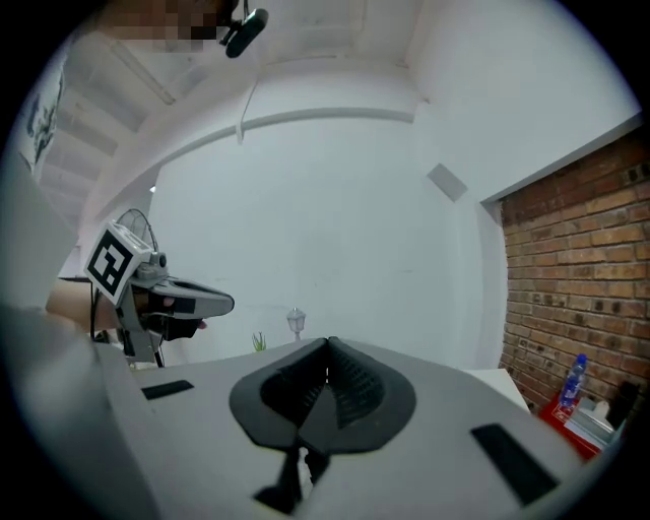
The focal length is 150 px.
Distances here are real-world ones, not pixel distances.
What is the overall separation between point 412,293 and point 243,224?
115.3 centimetres

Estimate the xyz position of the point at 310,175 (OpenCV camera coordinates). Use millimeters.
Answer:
(-104, -556, 922)

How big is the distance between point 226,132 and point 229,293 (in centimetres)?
138.2

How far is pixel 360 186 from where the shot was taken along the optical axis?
89.5cm

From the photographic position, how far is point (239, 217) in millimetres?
942

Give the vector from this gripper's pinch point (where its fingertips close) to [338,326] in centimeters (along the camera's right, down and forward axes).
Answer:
(8.0, 33.2, 74.5)

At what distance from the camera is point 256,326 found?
89.0 cm

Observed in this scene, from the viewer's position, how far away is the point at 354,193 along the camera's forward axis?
0.894 meters

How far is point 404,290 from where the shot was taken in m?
0.838

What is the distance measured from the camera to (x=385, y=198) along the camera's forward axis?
0.881 m

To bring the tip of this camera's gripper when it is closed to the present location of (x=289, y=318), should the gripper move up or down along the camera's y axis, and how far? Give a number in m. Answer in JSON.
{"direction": "down", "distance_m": 0.188}

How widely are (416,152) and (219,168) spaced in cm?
152.5

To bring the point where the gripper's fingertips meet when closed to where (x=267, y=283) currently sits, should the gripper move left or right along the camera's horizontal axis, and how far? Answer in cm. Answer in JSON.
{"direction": "left", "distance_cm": 35.1}

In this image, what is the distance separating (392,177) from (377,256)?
0.539 meters

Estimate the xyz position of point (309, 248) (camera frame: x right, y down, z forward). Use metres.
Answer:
(-0.099, -0.072, 0.892)

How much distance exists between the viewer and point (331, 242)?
88.5 centimetres

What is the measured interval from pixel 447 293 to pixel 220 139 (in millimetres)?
2168

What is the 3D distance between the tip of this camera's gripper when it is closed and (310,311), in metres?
0.806

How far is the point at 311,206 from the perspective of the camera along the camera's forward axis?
0.907 metres

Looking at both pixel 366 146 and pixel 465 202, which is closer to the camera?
pixel 465 202

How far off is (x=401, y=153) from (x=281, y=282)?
119.4 cm

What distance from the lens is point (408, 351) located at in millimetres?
809

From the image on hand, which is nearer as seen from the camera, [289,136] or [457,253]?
[457,253]

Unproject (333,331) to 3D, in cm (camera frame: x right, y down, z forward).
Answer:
(4.3, 41.7, 85.2)

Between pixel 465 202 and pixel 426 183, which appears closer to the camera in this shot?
pixel 465 202
